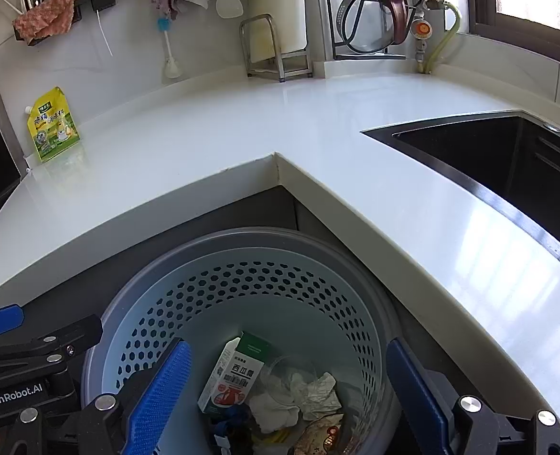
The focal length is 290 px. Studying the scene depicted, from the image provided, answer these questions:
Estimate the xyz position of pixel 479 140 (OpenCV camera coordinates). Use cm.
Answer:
(29.6, -14.4, 35.5)

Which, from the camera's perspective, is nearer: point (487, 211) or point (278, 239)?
point (487, 211)

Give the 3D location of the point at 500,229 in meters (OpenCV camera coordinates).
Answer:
(0.146, -0.005, 0.155)

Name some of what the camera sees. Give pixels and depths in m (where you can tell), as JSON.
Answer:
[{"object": "yellow-green pouch", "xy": [54, 124]}, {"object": "metal rack", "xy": [277, 49], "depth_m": 0.549}, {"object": "grey perforated waste basket", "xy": [201, 290], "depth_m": 0.318}, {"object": "snack wrapper", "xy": [318, 443], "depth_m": 0.292}, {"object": "black sink", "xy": [550, 171]}]

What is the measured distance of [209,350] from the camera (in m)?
0.357

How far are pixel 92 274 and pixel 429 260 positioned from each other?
0.969ft

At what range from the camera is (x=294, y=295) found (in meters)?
0.317

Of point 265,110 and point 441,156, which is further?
point 265,110

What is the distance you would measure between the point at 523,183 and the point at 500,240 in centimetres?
43.2

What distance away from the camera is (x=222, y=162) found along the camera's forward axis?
10.92 inches

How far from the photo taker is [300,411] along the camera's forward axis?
34.7cm

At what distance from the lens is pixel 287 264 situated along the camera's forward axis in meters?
0.292

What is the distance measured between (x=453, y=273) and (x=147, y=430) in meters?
0.153

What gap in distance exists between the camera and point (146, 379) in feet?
0.254

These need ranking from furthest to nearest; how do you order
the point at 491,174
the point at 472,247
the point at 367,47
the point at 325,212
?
the point at 367,47, the point at 491,174, the point at 325,212, the point at 472,247

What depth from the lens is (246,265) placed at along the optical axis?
30.9 centimetres

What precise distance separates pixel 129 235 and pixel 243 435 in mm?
283

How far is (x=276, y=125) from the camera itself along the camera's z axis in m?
0.346
